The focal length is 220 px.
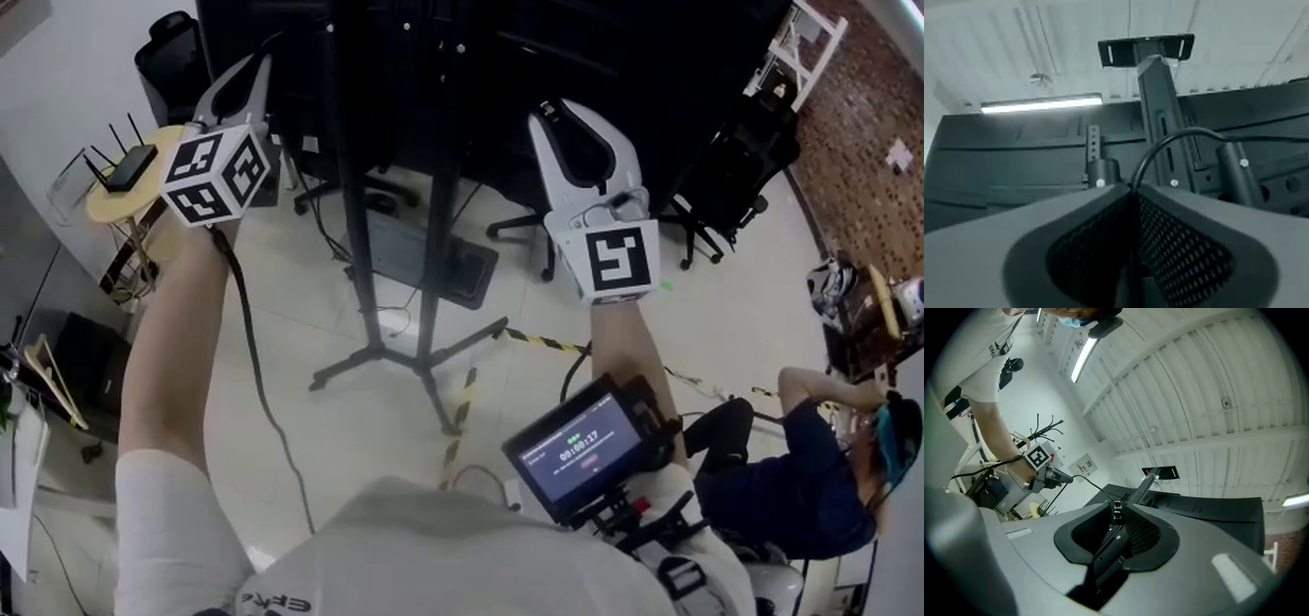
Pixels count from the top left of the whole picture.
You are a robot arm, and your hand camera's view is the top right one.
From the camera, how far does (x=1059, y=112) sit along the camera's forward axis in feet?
1.867

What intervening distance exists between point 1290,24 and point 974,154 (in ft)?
8.968

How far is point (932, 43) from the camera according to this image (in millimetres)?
1606

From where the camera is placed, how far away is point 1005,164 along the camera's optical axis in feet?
1.667

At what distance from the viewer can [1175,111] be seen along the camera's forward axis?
1.370 ft

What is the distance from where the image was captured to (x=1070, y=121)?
549 millimetres

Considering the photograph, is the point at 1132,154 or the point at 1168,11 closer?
the point at 1132,154

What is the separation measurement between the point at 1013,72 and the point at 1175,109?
220.0cm

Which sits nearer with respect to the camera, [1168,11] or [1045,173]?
[1045,173]

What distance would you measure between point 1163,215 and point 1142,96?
0.369 meters

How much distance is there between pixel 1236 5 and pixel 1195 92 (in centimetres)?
131.3

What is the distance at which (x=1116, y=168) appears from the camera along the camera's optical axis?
36.3 cm

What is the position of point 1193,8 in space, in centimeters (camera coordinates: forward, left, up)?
(147.8, -64.0, 116.2)

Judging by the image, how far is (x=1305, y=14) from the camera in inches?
58.82

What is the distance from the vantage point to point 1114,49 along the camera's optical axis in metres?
0.527

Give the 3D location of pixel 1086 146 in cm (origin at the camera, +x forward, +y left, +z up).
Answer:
(47.9, 6.2, 1.4)

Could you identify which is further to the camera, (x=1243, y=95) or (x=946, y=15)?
(x=946, y=15)
